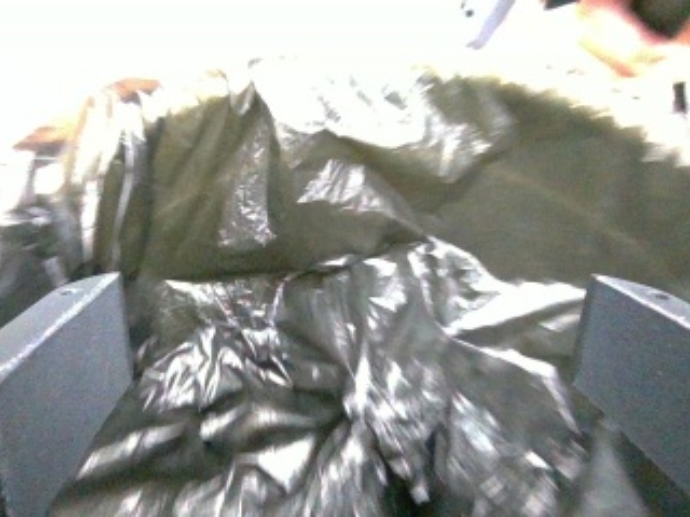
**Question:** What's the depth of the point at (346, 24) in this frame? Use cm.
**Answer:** 42.1 cm.

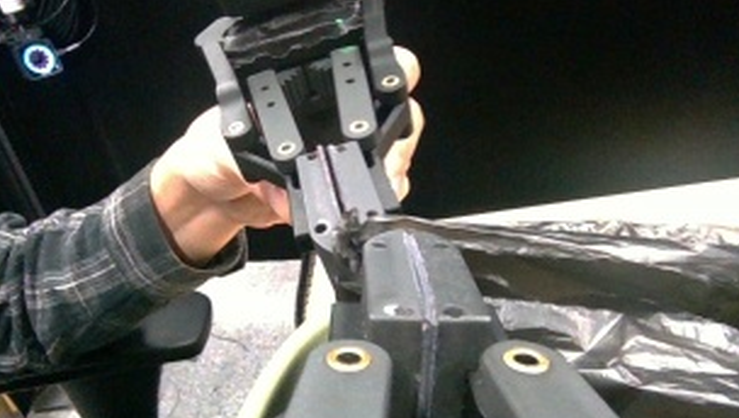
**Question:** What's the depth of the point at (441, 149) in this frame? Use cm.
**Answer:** 123.5 cm.

